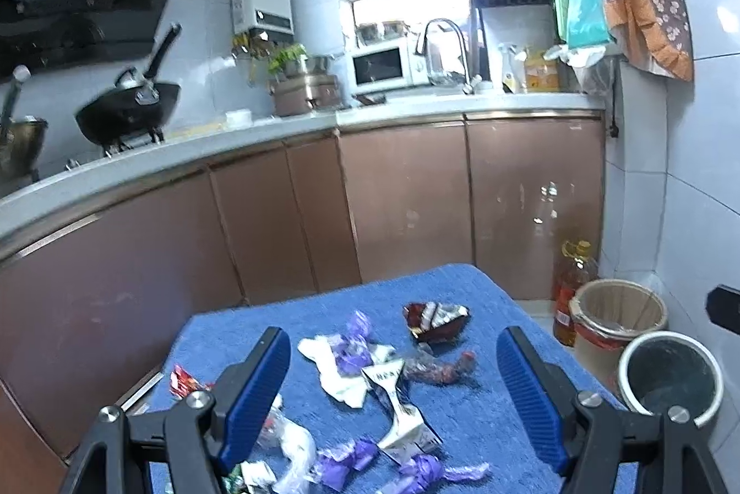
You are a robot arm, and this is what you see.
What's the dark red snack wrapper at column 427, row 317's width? Roughly 8.2 cm.
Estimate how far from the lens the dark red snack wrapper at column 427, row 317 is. It's roughly 46.9 cm from the lens.
